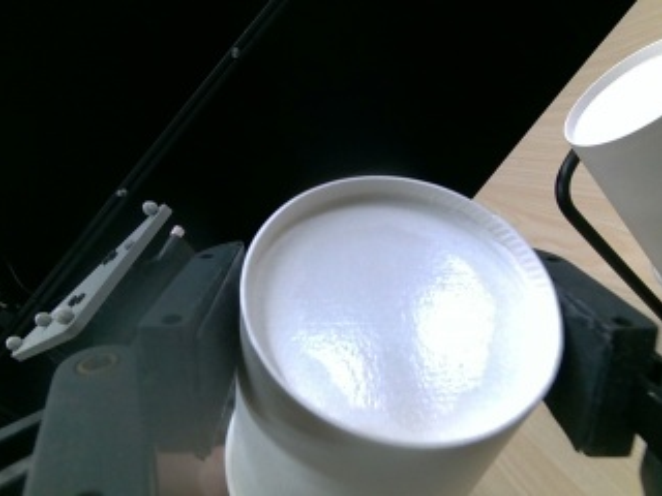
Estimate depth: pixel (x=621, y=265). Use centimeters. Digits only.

22.0

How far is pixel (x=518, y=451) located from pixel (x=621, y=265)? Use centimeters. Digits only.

13.9

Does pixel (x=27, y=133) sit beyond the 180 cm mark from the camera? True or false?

False.

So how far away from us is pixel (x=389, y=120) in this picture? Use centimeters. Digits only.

105.4

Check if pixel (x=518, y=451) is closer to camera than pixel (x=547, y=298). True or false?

False.

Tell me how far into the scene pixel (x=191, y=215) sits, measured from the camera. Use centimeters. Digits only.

108.3

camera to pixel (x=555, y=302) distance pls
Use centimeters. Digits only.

8.0

